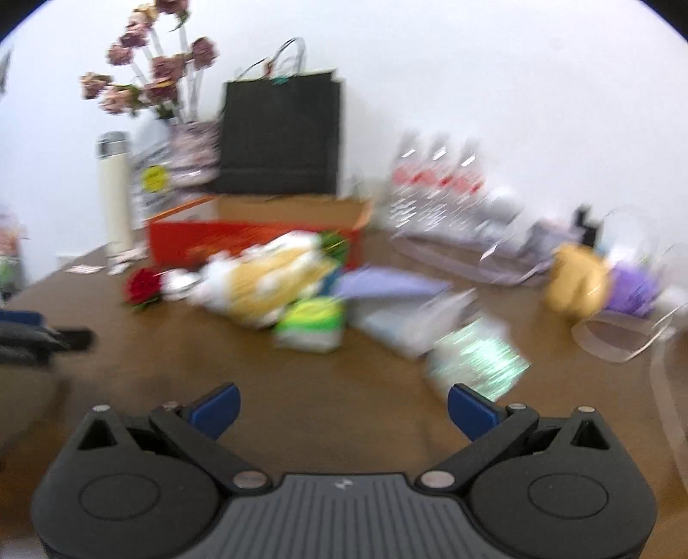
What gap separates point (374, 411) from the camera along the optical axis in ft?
0.712

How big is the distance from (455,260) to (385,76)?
1.398 feet

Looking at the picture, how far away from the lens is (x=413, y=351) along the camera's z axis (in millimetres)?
270

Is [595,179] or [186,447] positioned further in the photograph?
[595,179]

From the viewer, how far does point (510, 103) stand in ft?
1.695

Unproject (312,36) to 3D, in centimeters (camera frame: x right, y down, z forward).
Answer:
(-7.5, -61.5, 52.0)

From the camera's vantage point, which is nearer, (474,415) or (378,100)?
(474,415)

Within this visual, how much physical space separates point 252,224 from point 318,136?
27.0 cm

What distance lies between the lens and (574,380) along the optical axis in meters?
0.248

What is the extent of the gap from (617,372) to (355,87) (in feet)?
2.278

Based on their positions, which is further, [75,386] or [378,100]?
[378,100]

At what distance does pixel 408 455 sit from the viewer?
0.183 m

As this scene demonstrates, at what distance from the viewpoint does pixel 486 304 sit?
380mm

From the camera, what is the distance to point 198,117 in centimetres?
64.6

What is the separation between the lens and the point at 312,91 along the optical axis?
50.1cm

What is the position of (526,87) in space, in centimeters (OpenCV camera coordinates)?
(39.4, -48.4, 48.7)

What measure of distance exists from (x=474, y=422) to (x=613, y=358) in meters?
0.320

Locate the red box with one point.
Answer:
[241,240]
